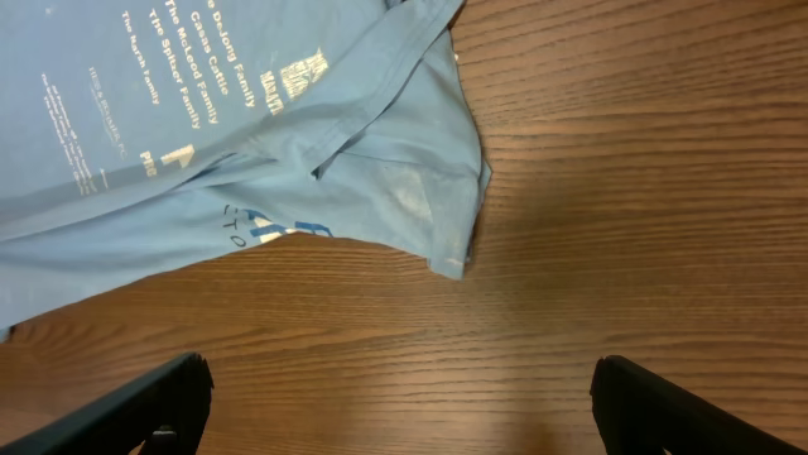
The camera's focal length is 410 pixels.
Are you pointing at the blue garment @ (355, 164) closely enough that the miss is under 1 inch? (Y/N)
N

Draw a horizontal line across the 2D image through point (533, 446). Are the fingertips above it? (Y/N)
Y.

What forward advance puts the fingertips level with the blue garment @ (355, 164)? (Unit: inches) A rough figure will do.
It's 10 inches.

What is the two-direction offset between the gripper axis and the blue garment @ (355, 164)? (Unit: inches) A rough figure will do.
The gripper should go 2 inches to the left and 1 inch down.

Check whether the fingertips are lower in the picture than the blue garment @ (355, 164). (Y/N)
Y.

